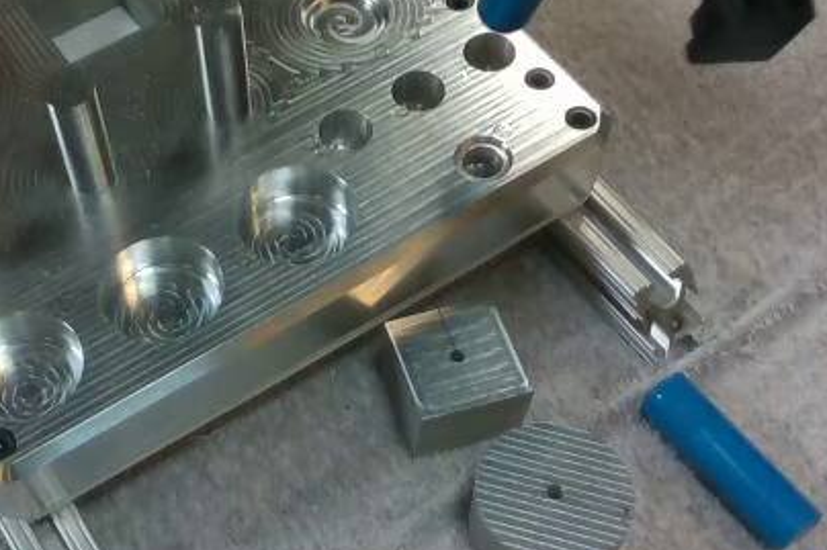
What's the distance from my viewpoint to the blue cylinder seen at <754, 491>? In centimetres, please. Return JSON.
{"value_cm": 40.0}
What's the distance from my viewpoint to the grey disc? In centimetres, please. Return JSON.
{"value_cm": 39.1}
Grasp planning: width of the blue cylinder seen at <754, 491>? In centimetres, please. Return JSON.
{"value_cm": 2.0}
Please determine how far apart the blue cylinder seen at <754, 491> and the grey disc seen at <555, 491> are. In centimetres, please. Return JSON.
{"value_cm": 6.6}
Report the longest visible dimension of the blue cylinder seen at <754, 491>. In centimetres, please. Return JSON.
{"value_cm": 6.5}
